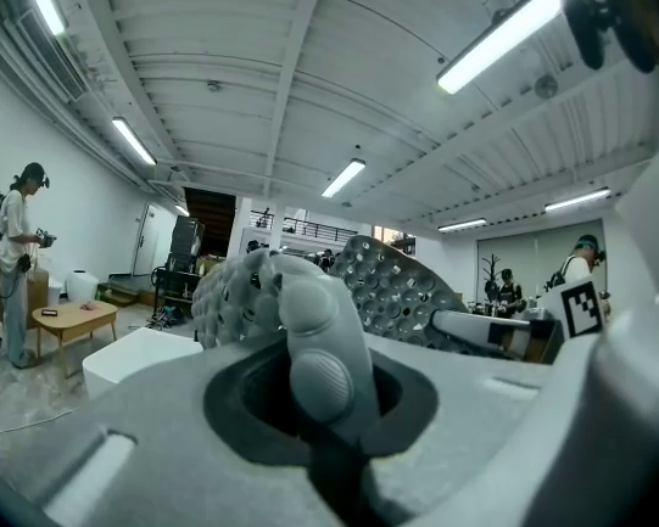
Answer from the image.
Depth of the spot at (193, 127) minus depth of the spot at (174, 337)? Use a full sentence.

Along the viewing axis, the spot at (193, 127) lies beyond the spot at (174, 337) by 0.55 metres.

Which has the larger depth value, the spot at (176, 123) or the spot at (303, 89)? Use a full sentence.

Ranking the spot at (176, 123) and the spot at (303, 89) by depth, the farther comes out as the spot at (176, 123).

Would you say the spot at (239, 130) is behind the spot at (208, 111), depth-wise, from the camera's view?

Yes.

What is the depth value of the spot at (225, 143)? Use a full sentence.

The spot at (225, 143) lies at roughly 2.07 metres from the camera.

